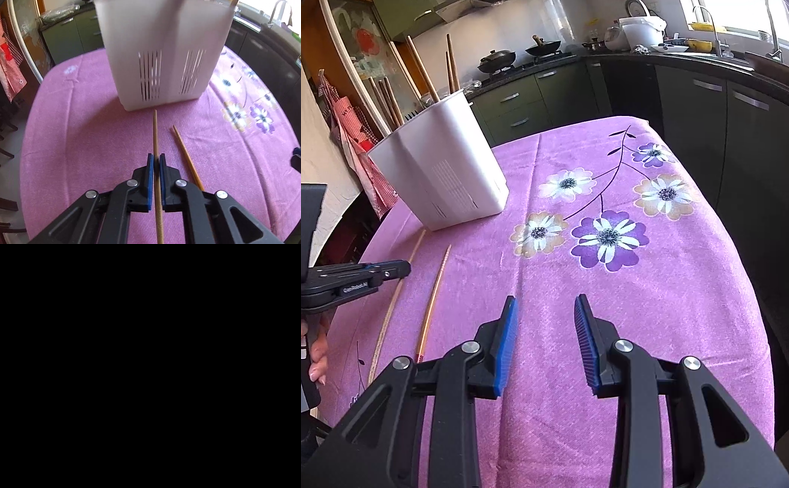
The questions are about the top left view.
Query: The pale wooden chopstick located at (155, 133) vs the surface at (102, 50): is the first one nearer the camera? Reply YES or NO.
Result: YES
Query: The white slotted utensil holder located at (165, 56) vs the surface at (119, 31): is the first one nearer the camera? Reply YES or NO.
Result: NO
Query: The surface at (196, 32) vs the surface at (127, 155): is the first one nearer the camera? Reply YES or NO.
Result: YES
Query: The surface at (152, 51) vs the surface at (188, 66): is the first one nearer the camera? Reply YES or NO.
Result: YES
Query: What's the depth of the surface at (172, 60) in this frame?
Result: 13.1cm
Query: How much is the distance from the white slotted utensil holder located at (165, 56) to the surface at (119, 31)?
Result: 5.6cm
